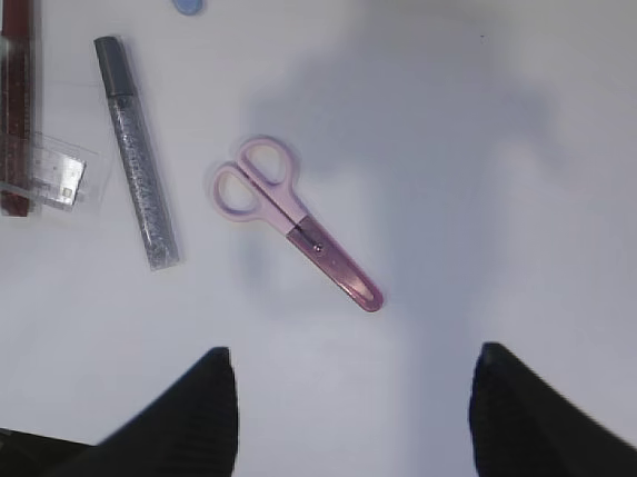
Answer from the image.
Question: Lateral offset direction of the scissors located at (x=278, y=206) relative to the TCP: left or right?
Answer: I'm going with left.

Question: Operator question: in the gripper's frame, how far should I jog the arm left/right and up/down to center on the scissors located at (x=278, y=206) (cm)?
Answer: The gripper should go 3.9 cm to the left and 3.5 cm down.

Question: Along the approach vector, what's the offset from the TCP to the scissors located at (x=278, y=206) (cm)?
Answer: 19.7 cm in the pointing direction.

